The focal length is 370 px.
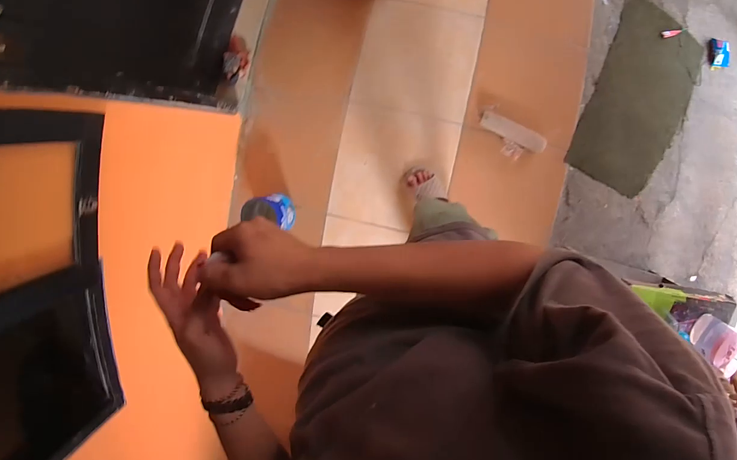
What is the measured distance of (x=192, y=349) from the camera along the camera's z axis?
0.326m

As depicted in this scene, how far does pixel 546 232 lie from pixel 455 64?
67.4 centimetres

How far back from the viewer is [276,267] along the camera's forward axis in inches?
11.83

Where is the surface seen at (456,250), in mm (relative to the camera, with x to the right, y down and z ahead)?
(72, 17, 300)

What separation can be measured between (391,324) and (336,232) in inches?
40.16

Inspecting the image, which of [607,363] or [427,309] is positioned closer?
[607,363]

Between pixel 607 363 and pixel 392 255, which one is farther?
pixel 392 255

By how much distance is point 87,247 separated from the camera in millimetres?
664

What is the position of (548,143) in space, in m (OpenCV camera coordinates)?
(0.603, -0.290, 1.121)

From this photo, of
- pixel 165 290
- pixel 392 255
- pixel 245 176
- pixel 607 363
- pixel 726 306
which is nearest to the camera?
pixel 607 363

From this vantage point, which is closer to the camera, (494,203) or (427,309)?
(427,309)

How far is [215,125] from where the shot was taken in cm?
109.6

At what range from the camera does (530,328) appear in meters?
0.235

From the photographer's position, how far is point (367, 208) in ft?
4.226

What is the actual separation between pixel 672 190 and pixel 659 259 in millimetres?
290

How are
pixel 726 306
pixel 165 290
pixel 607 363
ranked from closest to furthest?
pixel 607 363, pixel 165 290, pixel 726 306

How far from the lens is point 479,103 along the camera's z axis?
3.731 feet

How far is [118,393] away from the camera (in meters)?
0.821

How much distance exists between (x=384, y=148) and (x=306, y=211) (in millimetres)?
359

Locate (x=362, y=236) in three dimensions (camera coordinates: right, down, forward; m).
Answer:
(-0.020, 0.023, 1.310)

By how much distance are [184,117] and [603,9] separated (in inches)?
58.12

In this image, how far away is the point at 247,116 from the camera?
1308mm

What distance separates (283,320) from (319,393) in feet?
3.835
